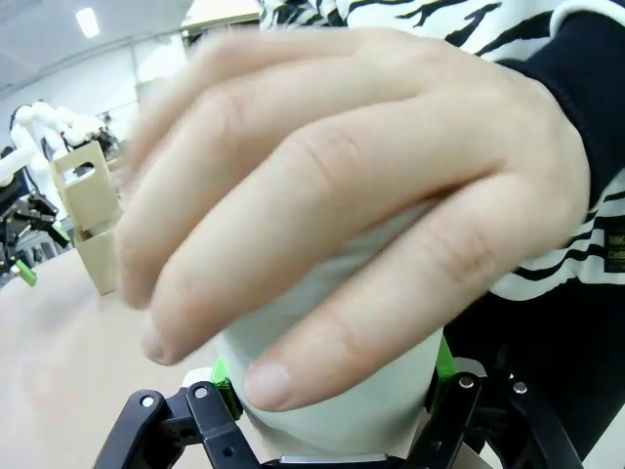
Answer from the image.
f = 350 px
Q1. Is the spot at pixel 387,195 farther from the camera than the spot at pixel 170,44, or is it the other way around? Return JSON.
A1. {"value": "spot at pixel 170,44"}

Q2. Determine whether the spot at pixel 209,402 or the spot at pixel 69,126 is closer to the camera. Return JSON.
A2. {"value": "spot at pixel 209,402"}

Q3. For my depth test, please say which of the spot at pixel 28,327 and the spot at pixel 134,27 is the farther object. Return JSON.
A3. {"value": "spot at pixel 134,27"}

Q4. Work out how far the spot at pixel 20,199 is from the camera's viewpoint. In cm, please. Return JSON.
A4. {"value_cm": 38.3}

